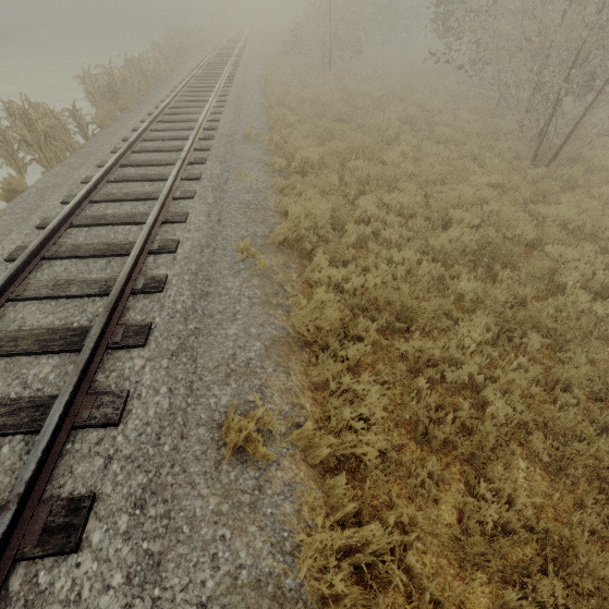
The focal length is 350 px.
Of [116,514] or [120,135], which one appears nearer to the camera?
[116,514]

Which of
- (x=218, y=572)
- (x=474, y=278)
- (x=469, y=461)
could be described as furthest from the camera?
(x=474, y=278)

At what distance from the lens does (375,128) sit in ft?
38.6

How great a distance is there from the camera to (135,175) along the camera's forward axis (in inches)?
307

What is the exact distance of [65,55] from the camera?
32.5m

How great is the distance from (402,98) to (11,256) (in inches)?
662

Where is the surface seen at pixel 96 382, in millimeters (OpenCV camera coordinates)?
(-2160, 816, 3658)

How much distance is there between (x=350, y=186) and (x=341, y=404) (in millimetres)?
5722

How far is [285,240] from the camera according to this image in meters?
6.29

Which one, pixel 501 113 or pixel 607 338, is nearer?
pixel 607 338

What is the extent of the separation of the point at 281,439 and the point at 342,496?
76 cm

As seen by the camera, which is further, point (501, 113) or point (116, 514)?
point (501, 113)

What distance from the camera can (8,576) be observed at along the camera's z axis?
7.99ft

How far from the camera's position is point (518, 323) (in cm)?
483

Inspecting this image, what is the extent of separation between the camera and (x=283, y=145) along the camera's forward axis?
35.2 ft

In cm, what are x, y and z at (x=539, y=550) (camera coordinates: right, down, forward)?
(196, 205, 286)

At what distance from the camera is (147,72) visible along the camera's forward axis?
17211 mm

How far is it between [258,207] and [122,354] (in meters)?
4.21

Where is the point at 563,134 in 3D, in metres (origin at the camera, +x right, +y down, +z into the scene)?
(9.02, -5.90, 11.99)

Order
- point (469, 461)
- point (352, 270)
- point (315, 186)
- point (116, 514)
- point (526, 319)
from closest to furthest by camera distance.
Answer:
point (116, 514)
point (469, 461)
point (526, 319)
point (352, 270)
point (315, 186)

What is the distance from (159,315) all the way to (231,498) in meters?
2.44
